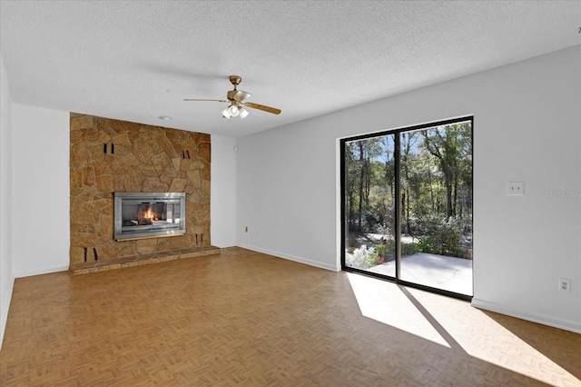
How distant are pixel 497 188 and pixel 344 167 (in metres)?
2.22

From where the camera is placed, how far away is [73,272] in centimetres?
462

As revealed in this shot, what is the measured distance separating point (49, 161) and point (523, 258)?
6.50 metres

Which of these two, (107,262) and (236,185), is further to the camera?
(236,185)

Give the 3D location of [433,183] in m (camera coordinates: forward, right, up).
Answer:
(3.87, 1.83, 0.12)

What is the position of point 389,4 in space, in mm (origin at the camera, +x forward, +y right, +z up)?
(2117, 698, 1328)

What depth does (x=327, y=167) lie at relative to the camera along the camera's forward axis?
5.01 meters

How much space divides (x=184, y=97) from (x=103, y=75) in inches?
39.6

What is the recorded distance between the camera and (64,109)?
187 inches

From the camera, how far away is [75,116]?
16.4ft

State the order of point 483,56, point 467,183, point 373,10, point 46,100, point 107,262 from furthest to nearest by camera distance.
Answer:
point 107,262
point 46,100
point 467,183
point 483,56
point 373,10

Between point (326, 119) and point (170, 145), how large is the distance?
3214 millimetres

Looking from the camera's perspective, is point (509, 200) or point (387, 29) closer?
point (387, 29)

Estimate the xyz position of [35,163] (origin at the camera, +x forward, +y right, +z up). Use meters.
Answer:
(4.66, -3.93, 0.46)

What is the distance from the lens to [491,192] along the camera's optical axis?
3229mm

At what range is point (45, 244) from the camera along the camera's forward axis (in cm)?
475

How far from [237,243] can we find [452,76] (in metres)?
5.42

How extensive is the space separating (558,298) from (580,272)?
0.31 metres

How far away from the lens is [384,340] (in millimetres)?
2600

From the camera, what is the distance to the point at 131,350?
244 cm

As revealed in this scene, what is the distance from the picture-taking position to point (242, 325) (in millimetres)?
2895

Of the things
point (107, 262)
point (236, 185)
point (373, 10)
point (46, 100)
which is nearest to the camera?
point (373, 10)

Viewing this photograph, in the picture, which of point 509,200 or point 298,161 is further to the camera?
point 298,161
